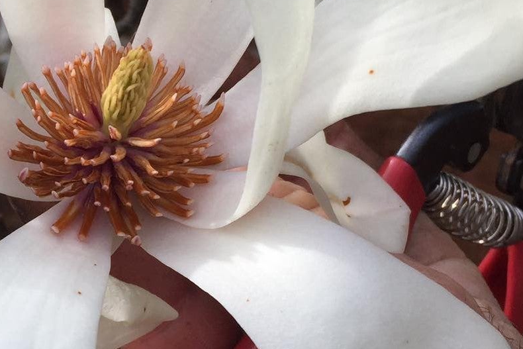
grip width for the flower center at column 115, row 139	46 mm
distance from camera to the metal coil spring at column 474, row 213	421 mm
